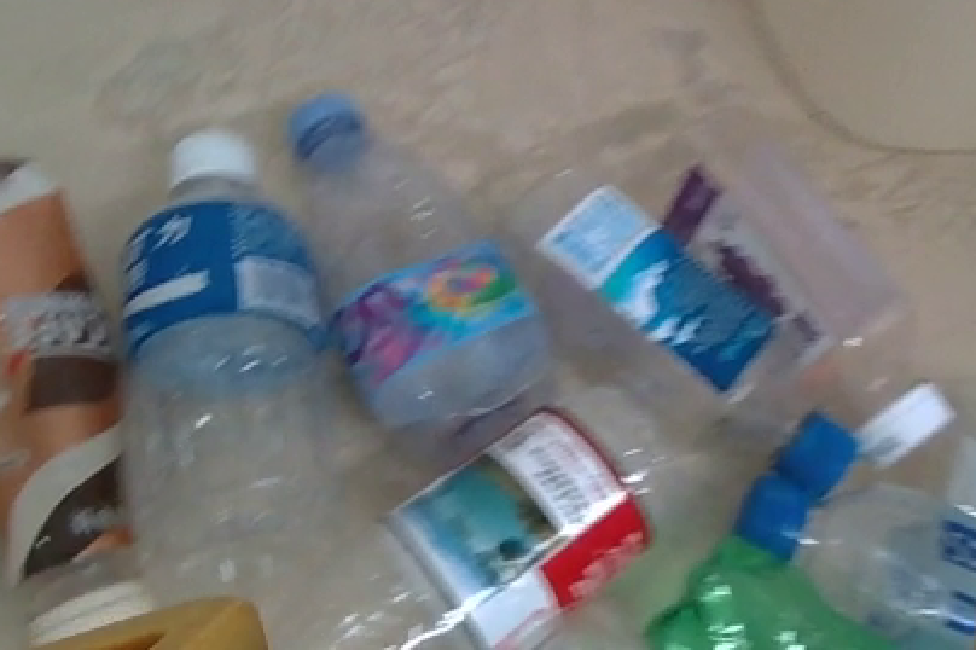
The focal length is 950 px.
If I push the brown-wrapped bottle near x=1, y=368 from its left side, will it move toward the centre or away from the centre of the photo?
toward the centre
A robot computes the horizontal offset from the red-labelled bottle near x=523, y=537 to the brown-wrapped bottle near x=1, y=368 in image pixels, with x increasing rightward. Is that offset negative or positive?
negative
